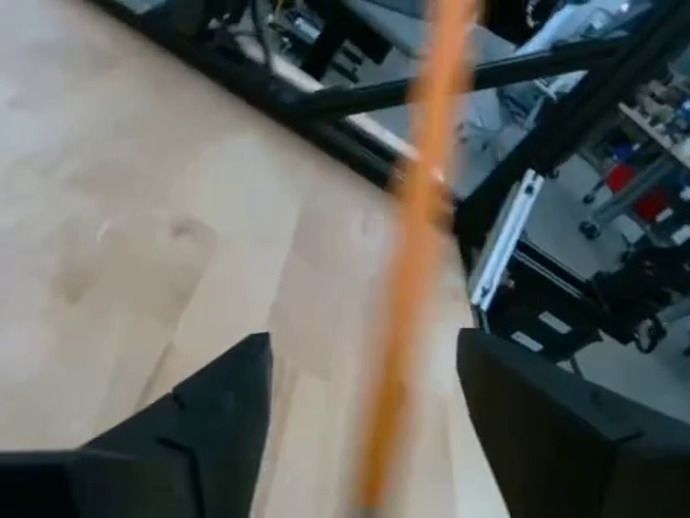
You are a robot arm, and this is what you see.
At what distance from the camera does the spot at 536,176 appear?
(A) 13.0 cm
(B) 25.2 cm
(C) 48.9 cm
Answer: (C) 48.9 cm
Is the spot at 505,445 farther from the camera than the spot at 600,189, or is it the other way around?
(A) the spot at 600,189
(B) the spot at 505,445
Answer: (A) the spot at 600,189
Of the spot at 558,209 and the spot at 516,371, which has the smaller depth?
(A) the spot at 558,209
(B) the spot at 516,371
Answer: (B) the spot at 516,371
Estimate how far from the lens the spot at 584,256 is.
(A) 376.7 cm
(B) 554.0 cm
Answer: (A) 376.7 cm
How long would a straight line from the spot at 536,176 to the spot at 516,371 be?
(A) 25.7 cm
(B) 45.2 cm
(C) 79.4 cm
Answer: (B) 45.2 cm
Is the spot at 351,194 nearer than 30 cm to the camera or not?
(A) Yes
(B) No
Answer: (B) No
